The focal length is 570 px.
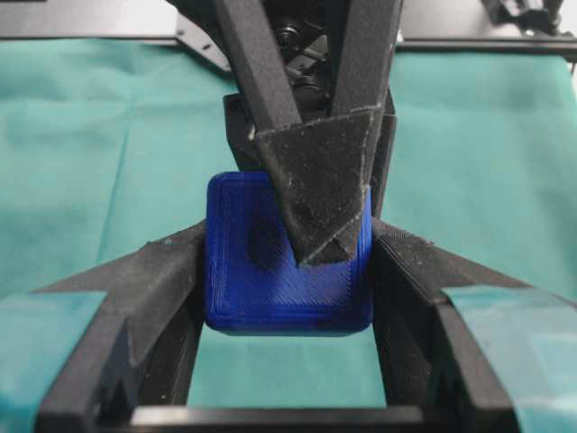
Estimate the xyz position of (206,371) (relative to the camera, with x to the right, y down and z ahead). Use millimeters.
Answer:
(-54, 118, 427)

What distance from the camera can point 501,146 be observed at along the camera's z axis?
565 millimetres

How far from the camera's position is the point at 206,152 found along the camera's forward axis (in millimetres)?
553

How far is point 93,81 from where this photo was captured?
608 millimetres

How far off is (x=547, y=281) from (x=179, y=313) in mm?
420

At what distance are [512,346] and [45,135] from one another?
55.4 cm

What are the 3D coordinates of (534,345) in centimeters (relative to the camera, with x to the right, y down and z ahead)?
(4.0, 2.1, 8.9)

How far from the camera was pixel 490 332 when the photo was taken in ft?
0.296

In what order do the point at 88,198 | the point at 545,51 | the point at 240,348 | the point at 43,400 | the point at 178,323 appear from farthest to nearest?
the point at 545,51
the point at 88,198
the point at 240,348
the point at 178,323
the point at 43,400

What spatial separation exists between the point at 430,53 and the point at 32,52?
0.439 meters

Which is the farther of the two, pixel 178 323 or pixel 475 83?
pixel 475 83

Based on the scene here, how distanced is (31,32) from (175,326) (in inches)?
24.40

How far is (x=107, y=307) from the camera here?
3.77 inches

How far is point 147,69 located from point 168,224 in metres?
0.208

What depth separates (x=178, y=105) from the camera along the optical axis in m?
0.590

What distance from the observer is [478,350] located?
0.088 m

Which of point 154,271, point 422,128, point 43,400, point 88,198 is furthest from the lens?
point 422,128

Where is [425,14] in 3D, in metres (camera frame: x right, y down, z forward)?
(0.177, -0.238, 0.689)

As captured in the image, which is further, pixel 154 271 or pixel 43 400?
pixel 154 271

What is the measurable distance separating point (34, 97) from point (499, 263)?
48.2cm

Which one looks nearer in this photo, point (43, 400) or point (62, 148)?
point (43, 400)

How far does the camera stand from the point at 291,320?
149mm

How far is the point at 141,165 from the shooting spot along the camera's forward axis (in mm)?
543
